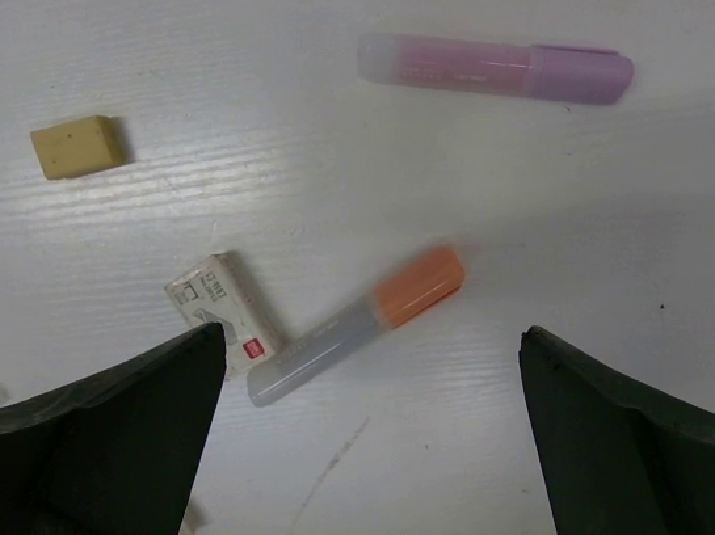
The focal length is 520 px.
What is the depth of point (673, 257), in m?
0.250
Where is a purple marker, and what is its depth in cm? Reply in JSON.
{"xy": [552, 72], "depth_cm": 22.5}
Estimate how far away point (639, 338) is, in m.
0.258
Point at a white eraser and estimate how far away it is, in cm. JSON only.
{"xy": [209, 294], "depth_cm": 23.8}
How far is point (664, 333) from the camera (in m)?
0.258
